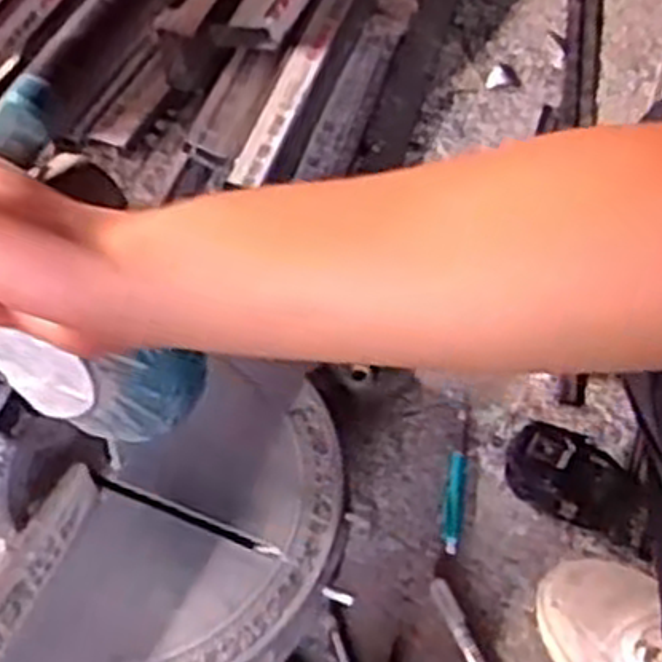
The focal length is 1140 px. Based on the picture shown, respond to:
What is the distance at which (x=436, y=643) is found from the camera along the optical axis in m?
0.906

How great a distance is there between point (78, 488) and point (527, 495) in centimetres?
37.5

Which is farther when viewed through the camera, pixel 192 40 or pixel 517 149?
pixel 192 40

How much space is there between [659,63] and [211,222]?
985 mm

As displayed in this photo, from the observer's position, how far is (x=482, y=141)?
1247mm

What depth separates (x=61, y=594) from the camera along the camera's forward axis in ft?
2.778

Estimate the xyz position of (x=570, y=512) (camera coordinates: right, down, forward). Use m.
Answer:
(0.201, 0.152, 0.958)

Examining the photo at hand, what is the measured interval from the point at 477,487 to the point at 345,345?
0.549 meters

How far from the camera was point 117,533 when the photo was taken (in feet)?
2.899

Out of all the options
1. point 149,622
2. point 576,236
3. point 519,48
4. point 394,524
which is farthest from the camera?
point 519,48

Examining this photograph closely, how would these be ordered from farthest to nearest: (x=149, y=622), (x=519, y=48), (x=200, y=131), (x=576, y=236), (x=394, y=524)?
1. (x=519, y=48)
2. (x=200, y=131)
3. (x=394, y=524)
4. (x=149, y=622)
5. (x=576, y=236)

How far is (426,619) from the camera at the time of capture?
3.011ft

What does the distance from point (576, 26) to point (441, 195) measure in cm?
97.7

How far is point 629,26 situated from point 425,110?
291 millimetres

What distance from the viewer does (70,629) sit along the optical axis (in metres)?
0.830

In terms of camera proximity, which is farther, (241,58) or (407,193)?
(241,58)

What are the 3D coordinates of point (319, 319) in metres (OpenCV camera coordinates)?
(-0.004, -0.005, 0.460)

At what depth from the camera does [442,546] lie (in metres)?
0.959

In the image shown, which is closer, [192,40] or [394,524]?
[394,524]

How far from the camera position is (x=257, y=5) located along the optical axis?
1.213 m

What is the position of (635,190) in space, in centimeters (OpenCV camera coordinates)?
(11.5, -5.3, 42.5)

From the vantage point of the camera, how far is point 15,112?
2.063 feet

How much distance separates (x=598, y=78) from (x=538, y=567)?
0.602m
